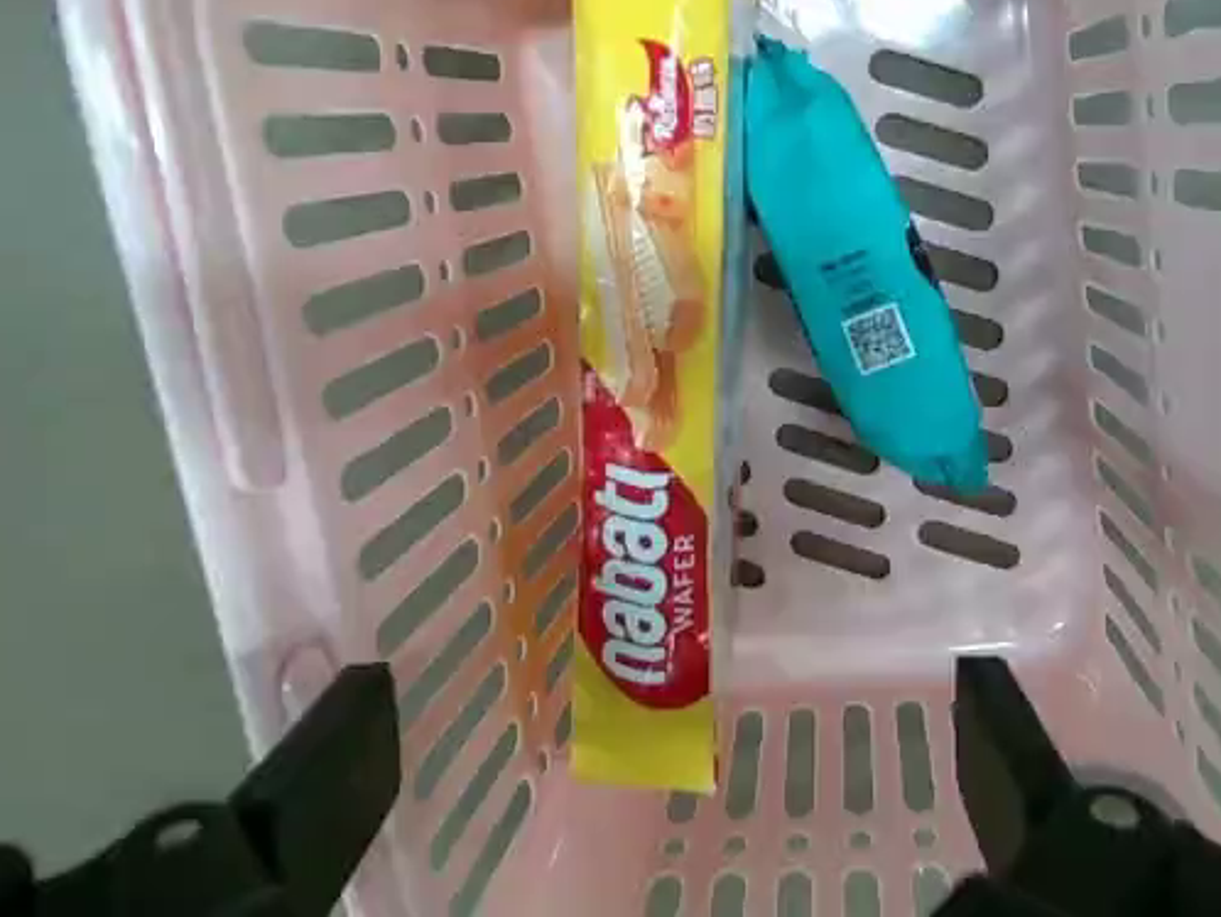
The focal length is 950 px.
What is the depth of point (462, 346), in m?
0.234
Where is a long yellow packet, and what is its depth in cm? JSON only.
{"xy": [648, 525], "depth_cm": 20.9}
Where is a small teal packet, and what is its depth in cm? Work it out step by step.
Location: (849, 300)
Endpoints: (758, 38), (944, 484)
Size in pixels = √((944 - 758)² + (484 - 38)²) = 483 px
Physical size ≈ 12.3 cm
Distance from the camera = focal length · physical size / size in pixels = 950 · 12.3 / 483 = 24.2 cm
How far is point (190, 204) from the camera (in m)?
0.151
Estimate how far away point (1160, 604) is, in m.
0.235
